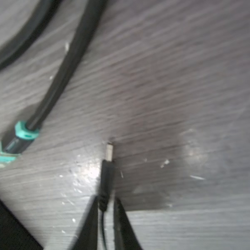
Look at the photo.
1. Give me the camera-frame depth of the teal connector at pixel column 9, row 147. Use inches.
About 2.9 in from the camera.
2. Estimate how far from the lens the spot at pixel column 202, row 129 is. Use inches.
About 2.8 in.
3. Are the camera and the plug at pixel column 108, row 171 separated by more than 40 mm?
Yes.
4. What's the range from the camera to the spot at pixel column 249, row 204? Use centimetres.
8.1 cm, roughly.
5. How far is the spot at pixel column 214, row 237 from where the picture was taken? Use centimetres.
9.3 cm.
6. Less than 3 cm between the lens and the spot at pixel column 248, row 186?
No.
